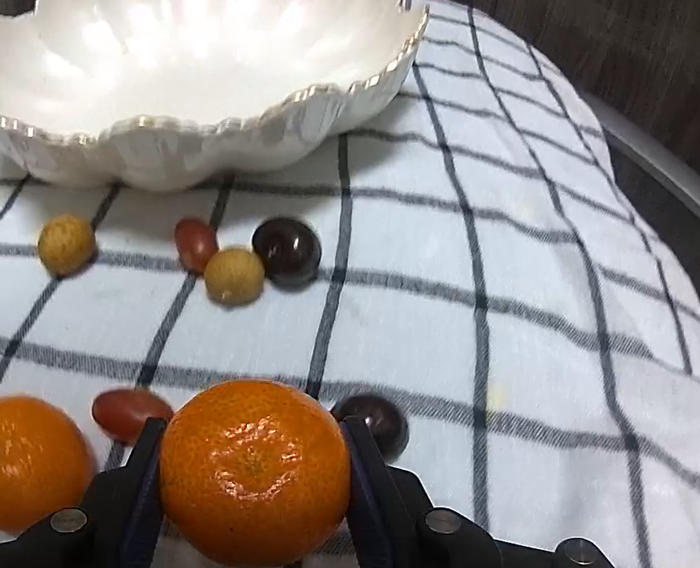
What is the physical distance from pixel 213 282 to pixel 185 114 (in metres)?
0.134

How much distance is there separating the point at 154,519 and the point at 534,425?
0.449ft

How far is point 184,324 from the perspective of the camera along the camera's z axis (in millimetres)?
180

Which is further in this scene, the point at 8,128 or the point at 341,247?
the point at 341,247

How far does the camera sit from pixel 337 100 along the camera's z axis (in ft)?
0.585

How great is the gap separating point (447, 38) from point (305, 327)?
30.4 cm

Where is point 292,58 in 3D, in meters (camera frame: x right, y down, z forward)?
(-0.035, -0.159, 0.312)

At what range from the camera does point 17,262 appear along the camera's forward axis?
18.9cm

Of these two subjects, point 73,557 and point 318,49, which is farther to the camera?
point 318,49

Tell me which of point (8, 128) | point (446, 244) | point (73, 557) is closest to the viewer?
point (73, 557)

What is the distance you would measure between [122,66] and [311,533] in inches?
13.21

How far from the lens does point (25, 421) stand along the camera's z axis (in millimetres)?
115

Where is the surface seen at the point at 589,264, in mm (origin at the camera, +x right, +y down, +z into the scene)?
(114, -10, 208)

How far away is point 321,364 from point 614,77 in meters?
0.451

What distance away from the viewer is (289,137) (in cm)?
18.6

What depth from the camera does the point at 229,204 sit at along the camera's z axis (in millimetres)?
226

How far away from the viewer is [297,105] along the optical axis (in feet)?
0.547

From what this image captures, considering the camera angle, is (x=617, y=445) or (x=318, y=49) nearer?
(x=617, y=445)

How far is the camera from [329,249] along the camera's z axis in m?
0.213

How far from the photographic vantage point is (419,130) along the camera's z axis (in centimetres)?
27.7

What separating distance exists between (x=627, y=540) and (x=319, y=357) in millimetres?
133

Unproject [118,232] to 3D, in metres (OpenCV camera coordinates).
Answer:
(-0.108, -0.025, 0.208)

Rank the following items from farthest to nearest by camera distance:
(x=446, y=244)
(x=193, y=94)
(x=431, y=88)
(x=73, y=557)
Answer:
(x=431, y=88)
(x=193, y=94)
(x=446, y=244)
(x=73, y=557)
